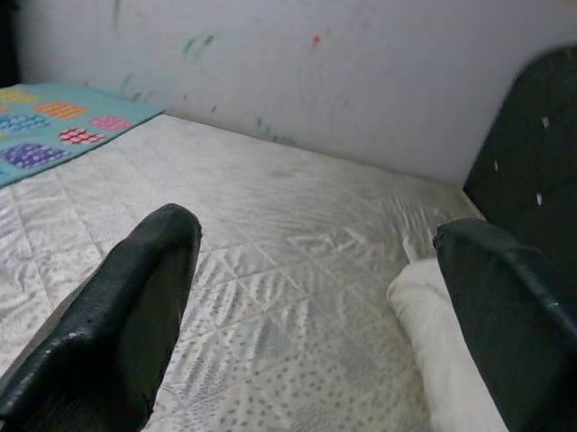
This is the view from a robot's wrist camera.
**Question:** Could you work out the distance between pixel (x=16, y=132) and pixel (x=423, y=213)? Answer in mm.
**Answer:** approx. 1234 mm

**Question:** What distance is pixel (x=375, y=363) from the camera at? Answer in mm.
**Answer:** approx. 608 mm

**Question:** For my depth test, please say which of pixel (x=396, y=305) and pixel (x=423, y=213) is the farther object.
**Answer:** pixel (x=423, y=213)

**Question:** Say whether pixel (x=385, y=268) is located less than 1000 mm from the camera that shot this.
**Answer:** yes

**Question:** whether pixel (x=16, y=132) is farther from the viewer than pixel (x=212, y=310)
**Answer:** yes

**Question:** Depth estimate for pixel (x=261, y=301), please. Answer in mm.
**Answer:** approx. 671 mm

